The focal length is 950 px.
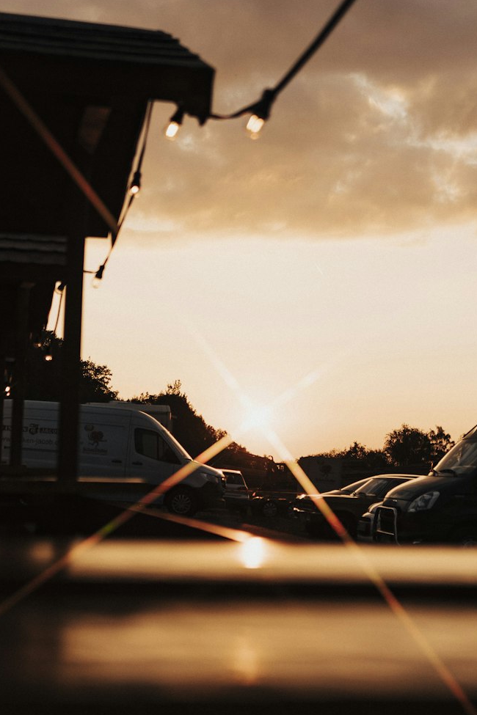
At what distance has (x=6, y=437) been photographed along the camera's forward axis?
28.6 m

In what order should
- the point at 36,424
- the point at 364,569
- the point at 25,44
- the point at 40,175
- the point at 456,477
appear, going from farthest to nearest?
1. the point at 36,424
2. the point at 456,477
3. the point at 40,175
4. the point at 25,44
5. the point at 364,569

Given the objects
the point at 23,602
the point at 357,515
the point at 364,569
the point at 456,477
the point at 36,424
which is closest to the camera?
the point at 23,602

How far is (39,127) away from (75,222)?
84cm

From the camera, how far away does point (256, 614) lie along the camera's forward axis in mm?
2518

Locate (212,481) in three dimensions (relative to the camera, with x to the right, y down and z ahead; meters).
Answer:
(-0.70, 3.34, 25.62)

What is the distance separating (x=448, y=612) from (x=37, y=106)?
18.0 ft

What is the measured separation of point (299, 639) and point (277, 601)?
733 mm

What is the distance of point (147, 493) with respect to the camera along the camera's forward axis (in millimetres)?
7251

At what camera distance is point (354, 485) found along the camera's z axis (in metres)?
21.4

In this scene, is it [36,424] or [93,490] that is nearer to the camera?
[93,490]

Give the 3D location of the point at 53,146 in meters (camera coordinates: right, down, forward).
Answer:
(-1.48, -1.69, 7.68)

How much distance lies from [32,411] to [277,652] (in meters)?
24.7

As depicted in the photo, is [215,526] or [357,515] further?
[357,515]

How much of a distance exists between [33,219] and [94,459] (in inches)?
602

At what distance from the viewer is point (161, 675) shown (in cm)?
166

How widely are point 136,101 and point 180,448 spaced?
19.2m

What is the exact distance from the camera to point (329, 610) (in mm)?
2633

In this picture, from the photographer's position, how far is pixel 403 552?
15.0 feet

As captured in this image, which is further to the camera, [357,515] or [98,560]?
[357,515]

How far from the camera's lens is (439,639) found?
2.13 m

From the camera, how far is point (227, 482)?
41.6 m

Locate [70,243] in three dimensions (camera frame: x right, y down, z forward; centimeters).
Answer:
(-133, -91, 764)
